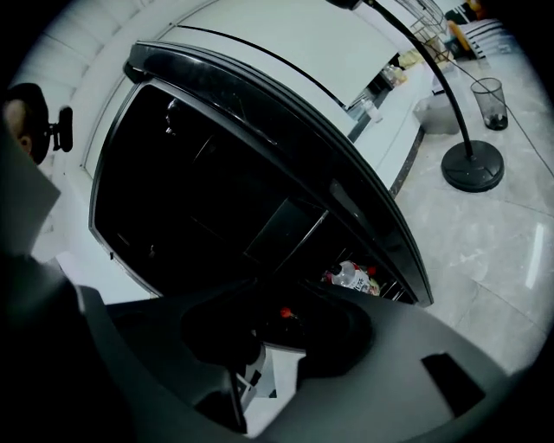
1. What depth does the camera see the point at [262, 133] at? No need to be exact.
Around 13 cm.
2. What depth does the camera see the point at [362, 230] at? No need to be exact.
Around 17 cm.
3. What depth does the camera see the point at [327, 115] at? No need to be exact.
Around 73 cm.
